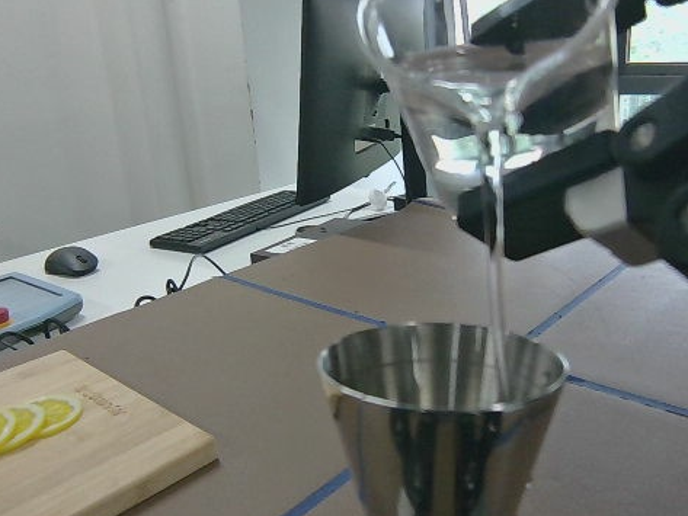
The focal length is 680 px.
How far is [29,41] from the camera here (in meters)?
2.507

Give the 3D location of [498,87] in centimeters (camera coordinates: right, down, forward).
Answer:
(3.4, -3.8, 14.9)

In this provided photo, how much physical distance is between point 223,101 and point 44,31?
710 mm

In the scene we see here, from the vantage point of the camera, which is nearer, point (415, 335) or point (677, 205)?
point (677, 205)

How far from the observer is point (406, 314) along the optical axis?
2.296 ft

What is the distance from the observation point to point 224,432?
51.5 centimetres

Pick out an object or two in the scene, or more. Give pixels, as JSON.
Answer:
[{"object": "thin clear stream", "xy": [499, 253]}]

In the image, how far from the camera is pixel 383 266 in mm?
850

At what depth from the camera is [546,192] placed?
162 mm

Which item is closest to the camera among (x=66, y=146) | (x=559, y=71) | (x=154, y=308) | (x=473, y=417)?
(x=559, y=71)

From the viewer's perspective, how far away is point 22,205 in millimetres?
2582

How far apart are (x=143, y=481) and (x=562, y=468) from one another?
271 mm

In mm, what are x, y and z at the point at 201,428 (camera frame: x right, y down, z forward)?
(-108, 130, 524)

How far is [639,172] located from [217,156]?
99.29 inches

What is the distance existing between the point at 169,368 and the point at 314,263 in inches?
11.57

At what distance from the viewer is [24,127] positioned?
254.2cm

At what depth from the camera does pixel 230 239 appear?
53.25 inches
